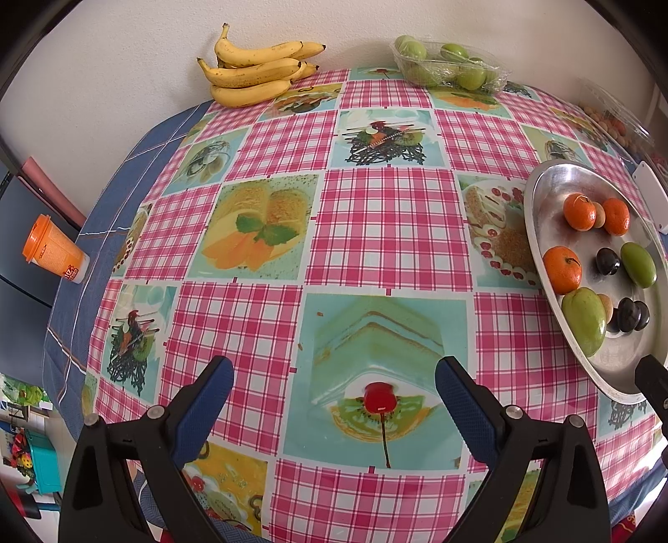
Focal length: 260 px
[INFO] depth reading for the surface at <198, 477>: 13.7 centimetres
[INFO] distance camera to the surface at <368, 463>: 12.9 centimetres
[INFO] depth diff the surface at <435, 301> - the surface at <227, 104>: -18.1 centimetres
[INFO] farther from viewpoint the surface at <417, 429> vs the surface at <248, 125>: The surface at <248, 125>
